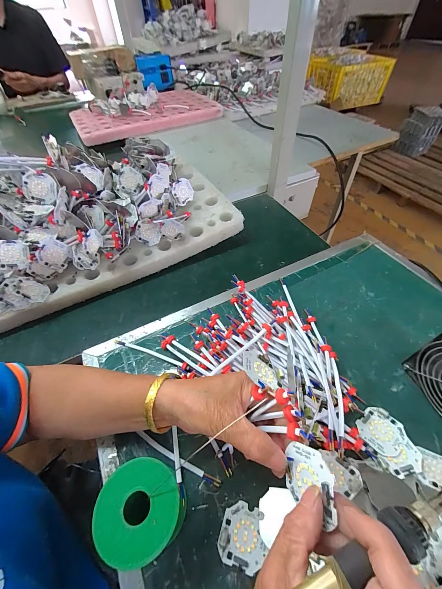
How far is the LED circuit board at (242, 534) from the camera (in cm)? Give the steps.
Edge pixels: (245, 502), (245, 574)
Actual size ≈ 7.0 cm
Size in the image = 574 − 502 = 72 px
Focal length ≈ 240 px
Depth = focal length × actual size / size in the image = 240 × 7.0 / 72 = 23.3 cm
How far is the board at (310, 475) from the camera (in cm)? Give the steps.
Edge pixels: (291, 441), (331, 531)
Actual size ≈ 7.4 cm
Size in the image = √((331 − 291)² + (531 − 441)²) = 98 px
Depth = focal length × actual size / size in the image = 240 × 7.4 / 98 = 18.1 cm
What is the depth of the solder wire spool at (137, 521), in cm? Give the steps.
Edge pixels: (137, 457), (137, 569)
Actual size ≈ 10.5 cm
Size in the image = 569 − 457 = 112 px
Depth = focal length × actual size / size in the image = 240 × 10.5 / 112 = 22.5 cm
